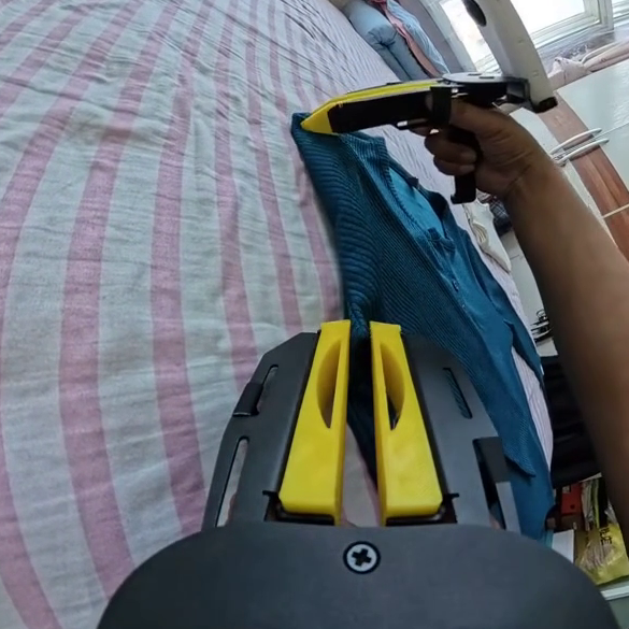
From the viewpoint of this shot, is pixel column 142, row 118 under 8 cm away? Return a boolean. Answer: false
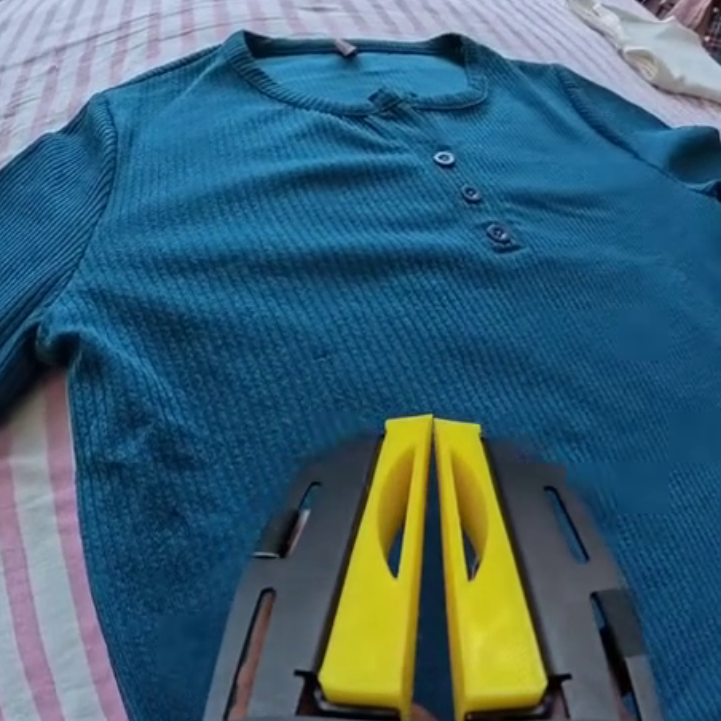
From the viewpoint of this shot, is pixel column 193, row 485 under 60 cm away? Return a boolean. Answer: true
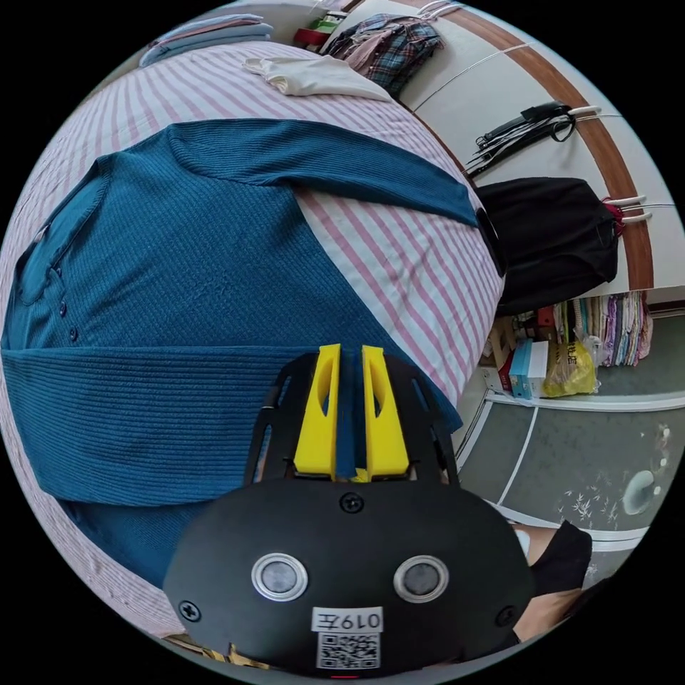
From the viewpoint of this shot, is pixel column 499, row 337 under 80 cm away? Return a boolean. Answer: false
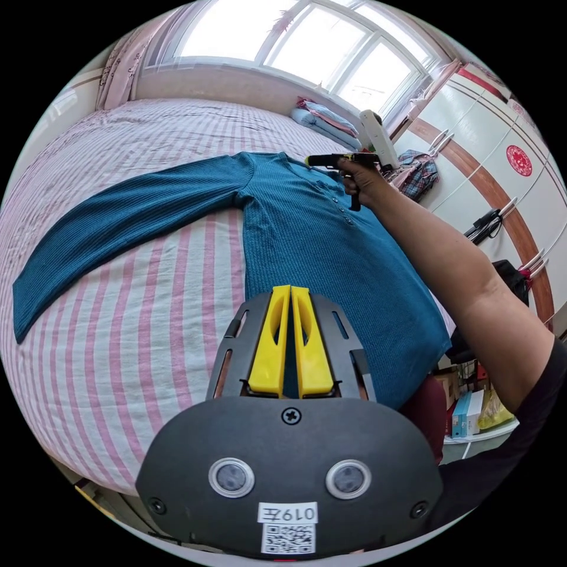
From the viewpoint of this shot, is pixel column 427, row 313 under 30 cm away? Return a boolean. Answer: false
